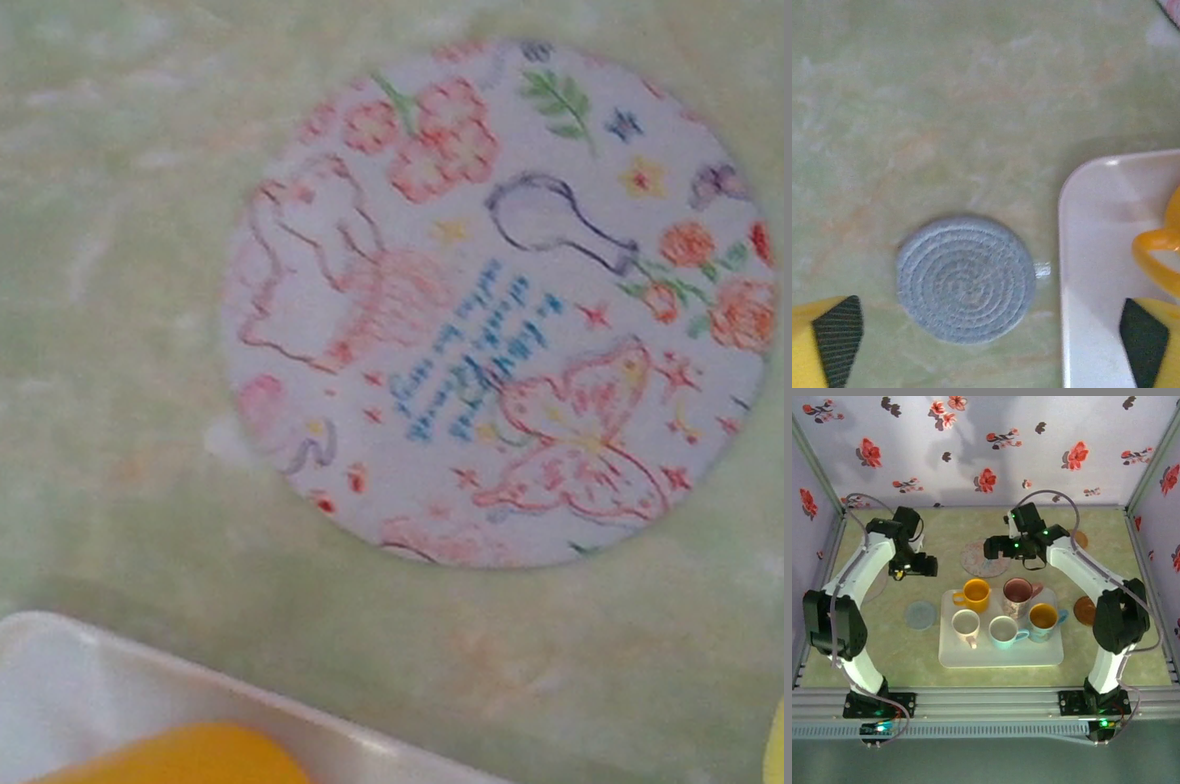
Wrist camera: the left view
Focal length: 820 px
Question: Let's figure out how wide the floral coaster near [498, 325] is.
1. 383 mm 2. 181 mm
Answer: 2.

